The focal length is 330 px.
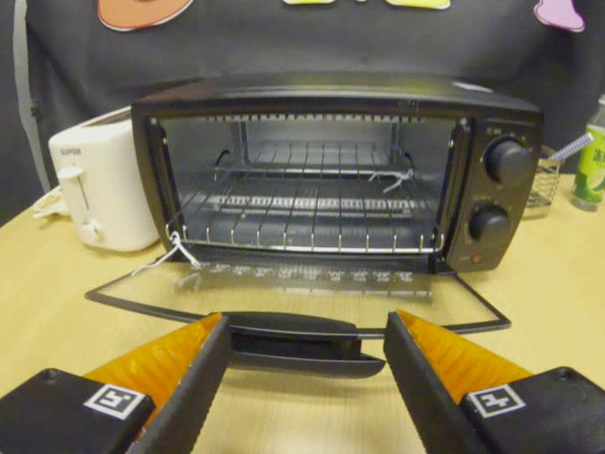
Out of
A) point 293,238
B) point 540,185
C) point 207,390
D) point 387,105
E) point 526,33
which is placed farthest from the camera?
point 526,33

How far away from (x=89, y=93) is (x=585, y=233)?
98.3 cm

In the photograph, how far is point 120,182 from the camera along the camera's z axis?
10.78 inches

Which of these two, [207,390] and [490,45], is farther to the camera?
[490,45]

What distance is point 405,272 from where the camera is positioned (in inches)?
11.72

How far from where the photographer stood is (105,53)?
50.7 cm

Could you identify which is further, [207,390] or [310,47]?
[310,47]

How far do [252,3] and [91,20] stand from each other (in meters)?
0.393

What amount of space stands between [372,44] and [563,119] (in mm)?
498

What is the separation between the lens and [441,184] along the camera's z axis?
23.8 cm

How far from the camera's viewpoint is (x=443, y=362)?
9.8cm

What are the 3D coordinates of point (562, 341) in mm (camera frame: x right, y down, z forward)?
(216, 122, 189)

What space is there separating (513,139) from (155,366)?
25.9 cm

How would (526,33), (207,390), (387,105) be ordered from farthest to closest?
(526,33) > (387,105) > (207,390)

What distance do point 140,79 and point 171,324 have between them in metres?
0.576

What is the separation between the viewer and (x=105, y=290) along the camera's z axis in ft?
0.884

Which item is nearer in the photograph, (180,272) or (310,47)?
(180,272)

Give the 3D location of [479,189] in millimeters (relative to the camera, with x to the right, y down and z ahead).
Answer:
(134, -30, 218)

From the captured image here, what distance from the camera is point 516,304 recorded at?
24.2 centimetres

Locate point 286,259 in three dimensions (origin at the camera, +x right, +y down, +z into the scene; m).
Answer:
(-0.014, 0.035, 0.299)

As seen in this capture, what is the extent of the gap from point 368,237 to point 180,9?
0.612 metres

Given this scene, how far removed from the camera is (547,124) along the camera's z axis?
0.545 m

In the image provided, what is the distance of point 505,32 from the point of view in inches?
17.58
